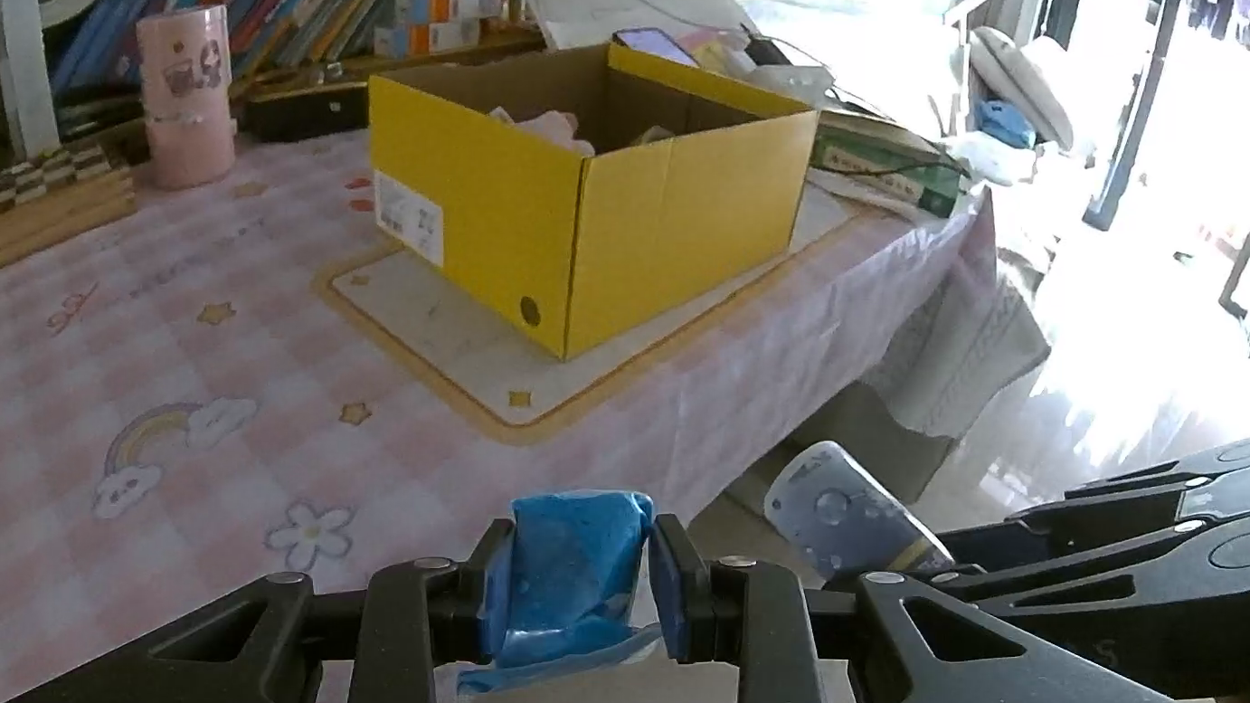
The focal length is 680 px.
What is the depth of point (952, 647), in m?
0.076
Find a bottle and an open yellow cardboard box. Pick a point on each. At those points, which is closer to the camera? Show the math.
Bottle: pixel (838, 520), depth ≈ 18.5 cm
Open yellow cardboard box: pixel (589, 190), depth ≈ 30.9 cm
Depths: 18.5 < 30.9
Closer to the camera: bottle
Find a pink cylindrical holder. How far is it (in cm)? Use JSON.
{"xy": [186, 95], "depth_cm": 47.6}
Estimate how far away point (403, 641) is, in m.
0.077
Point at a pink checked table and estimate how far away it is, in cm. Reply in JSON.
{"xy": [137, 335], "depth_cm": 35.1}
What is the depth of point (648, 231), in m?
0.360
